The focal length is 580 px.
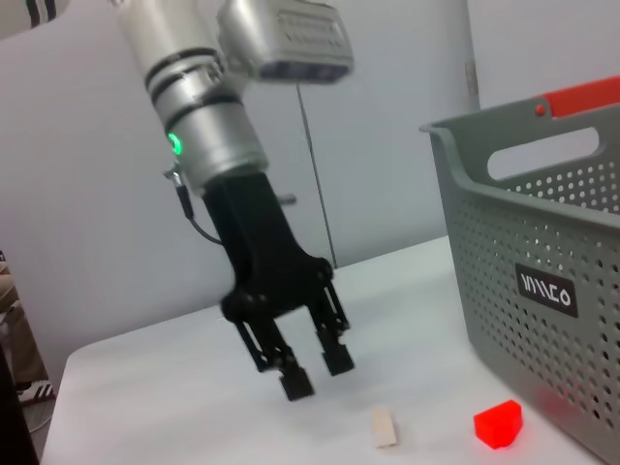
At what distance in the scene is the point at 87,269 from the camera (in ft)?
2.446

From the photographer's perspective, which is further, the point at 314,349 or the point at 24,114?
the point at 24,114

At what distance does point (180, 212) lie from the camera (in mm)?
758

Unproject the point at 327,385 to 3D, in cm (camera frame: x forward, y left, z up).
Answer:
(50.6, -1.1, -12.9)

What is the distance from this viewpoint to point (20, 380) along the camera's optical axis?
2.174 meters

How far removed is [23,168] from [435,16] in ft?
1.815

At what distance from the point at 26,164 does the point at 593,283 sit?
63.7 cm

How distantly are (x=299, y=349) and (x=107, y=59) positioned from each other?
411 millimetres

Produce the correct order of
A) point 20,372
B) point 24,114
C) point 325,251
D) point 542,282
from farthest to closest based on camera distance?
1. point 20,372
2. point 325,251
3. point 24,114
4. point 542,282

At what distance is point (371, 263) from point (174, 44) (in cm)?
45.3

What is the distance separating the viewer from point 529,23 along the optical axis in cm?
74.4

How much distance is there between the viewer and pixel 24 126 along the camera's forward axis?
0.693 metres

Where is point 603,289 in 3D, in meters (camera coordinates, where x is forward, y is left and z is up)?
(0.298, -0.145, -0.027)

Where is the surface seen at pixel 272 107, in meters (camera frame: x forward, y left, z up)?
(0.760, 0.055, 0.166)

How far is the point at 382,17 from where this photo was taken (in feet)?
2.522

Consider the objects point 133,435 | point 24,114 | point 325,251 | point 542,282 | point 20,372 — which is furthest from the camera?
point 20,372

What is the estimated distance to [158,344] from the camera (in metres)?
0.677

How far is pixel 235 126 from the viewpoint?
41.1cm

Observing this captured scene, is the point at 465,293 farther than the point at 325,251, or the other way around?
the point at 325,251

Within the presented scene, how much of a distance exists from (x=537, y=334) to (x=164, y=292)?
52.7 cm

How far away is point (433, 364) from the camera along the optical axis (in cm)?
50.1

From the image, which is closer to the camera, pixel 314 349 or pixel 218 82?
pixel 218 82

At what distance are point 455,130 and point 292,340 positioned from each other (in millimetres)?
268
